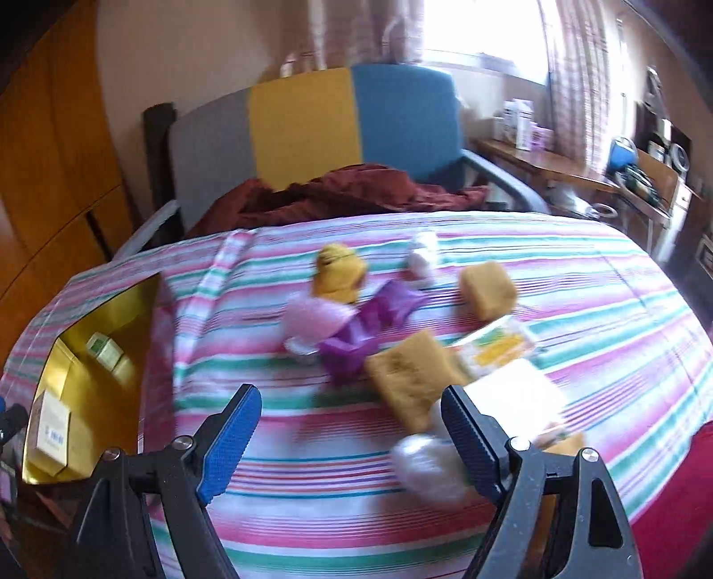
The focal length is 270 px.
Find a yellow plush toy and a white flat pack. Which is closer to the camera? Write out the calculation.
Yellow plush toy: at (339, 272), depth ≈ 26.4 cm
White flat pack: at (517, 388), depth ≈ 15.4 cm
Depths: 15.4 < 26.4
Closer: white flat pack
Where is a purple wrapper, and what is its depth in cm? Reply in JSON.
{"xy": [374, 321], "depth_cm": 22.2}
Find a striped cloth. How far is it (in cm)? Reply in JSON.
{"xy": [446, 518], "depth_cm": 14.0}
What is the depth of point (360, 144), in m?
0.81
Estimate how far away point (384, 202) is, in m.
0.54
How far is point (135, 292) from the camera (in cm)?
31.0
